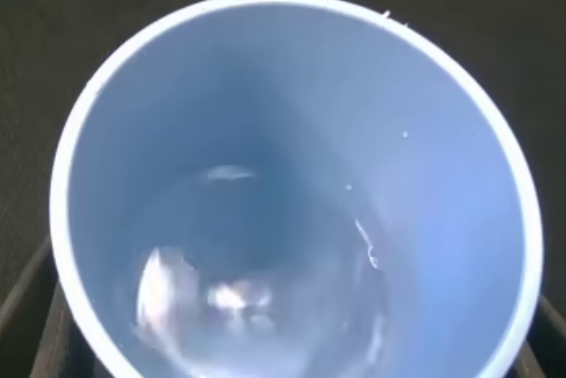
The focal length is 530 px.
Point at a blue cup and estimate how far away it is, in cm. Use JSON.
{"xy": [293, 208], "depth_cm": 13.3}
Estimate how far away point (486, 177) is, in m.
0.091
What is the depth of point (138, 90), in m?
0.094
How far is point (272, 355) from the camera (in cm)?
13.6
